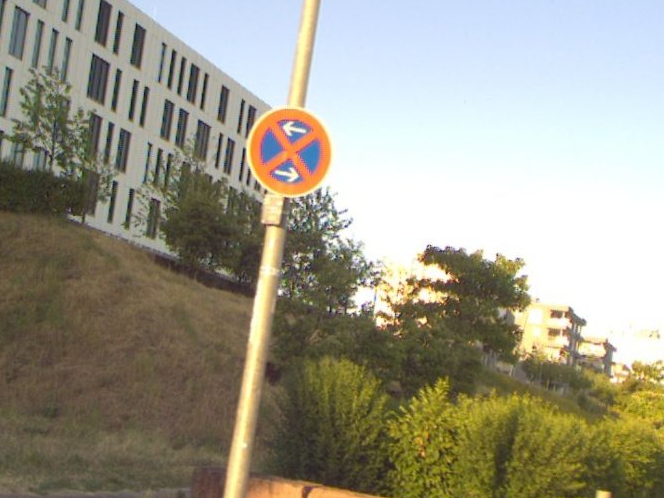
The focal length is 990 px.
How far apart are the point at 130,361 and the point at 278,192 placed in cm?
1469

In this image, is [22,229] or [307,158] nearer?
[307,158]

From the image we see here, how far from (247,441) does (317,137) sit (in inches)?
445

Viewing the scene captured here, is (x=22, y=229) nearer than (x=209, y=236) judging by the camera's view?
Yes

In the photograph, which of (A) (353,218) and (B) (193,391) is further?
(A) (353,218)

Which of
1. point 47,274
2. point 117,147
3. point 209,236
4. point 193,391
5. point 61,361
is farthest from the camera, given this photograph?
point 117,147

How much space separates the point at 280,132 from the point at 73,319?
670 inches

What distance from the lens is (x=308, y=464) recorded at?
11498mm

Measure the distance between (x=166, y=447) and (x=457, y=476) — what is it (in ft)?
18.5

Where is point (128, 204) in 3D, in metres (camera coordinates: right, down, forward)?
(-14.05, -2.95, 67.76)

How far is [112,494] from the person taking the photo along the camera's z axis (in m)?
9.44

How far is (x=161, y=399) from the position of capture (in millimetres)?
18963

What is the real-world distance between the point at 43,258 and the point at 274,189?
21202mm

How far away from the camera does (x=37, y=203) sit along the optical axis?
30.2 m

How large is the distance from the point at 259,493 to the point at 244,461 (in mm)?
6448

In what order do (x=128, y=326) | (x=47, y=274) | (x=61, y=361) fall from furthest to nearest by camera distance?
(x=47, y=274) > (x=128, y=326) > (x=61, y=361)

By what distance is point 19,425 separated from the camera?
14733 mm

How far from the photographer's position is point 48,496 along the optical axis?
28.1 ft

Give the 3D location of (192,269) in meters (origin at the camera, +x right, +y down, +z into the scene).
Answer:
(-4.68, 0.66, 32.81)

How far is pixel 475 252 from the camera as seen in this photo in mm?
60138

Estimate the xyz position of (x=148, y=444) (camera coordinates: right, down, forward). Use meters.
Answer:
(-2.86, 2.92, 14.96)

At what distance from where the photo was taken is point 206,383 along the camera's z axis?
1966 centimetres

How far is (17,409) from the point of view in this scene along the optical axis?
17673mm
